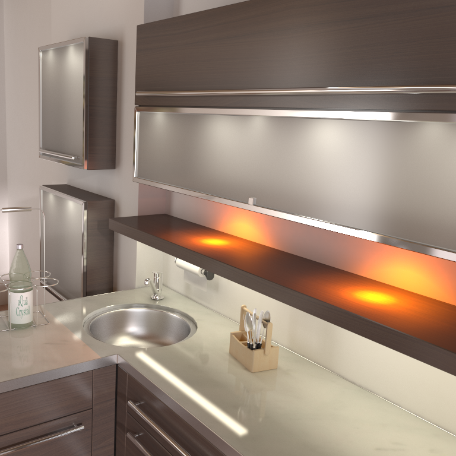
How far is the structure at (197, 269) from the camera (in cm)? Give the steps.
Edges: (175, 261), (213, 277)
Physical size ~ 17.8 cm
Size in the image = sqrt((213 - 175)**2 + (277 - 261)**2) = 41 px
Focal length ~ 530 px
Depth = focal length * physical size / size in the image = 530 * 17.8 / 41 = 230.1 cm
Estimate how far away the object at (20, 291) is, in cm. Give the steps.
Edges: (20, 243), (20, 328)
Physical size ~ 31.7 cm
Size in the image = 328 - 243 = 85 px
Depth = focal length * physical size / size in the image = 530 * 31.7 / 85 = 197.7 cm
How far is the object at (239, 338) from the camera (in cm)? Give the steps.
Edges: (245, 305), (245, 367)
Physical size ~ 21.1 cm
Size in the image = 367 - 305 = 62 px
Depth = focal length * physical size / size in the image = 530 * 21.1 / 62 = 180.4 cm
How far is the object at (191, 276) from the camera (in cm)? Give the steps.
Edges: (175, 258), (206, 291)
Physical size ~ 19.3 cm
Size in the image = sqrt((206 - 175)**2 + (291 - 258)**2) = 45 px
Depth = focal length * physical size / size in the image = 530 * 19.3 / 45 = 227.3 cm
